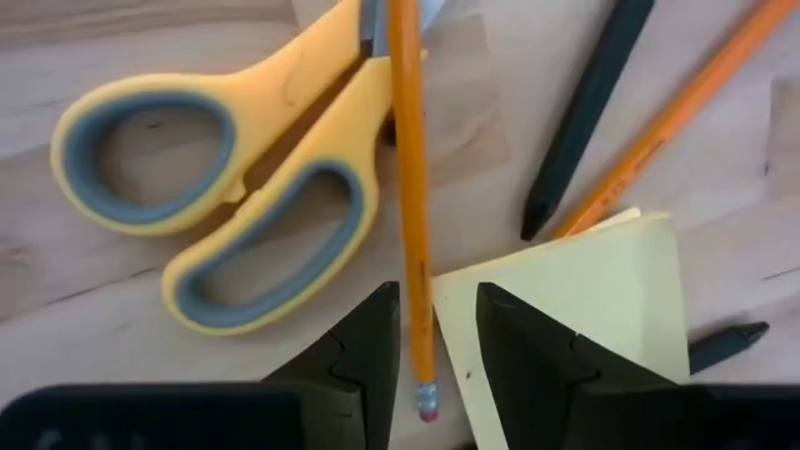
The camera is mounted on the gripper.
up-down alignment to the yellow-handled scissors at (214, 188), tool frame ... up 2.8 centimeters
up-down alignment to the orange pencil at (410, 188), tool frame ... up 2.6 centimeters
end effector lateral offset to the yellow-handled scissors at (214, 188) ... left 6.1 centimeters
